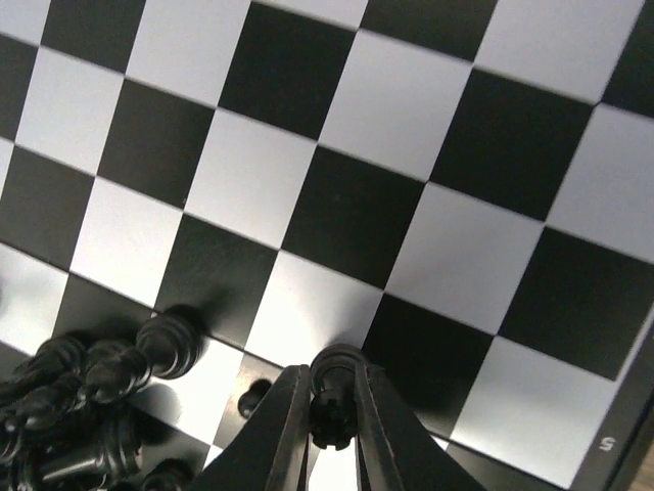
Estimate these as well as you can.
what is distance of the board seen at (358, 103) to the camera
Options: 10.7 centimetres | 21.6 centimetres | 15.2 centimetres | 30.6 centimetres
10.7 centimetres
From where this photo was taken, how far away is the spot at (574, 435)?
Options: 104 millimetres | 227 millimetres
104 millimetres
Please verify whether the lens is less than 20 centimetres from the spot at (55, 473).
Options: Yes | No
Yes
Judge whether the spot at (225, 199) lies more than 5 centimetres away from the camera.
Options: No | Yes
Yes
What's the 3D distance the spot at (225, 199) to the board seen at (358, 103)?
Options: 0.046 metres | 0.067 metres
0.046 metres
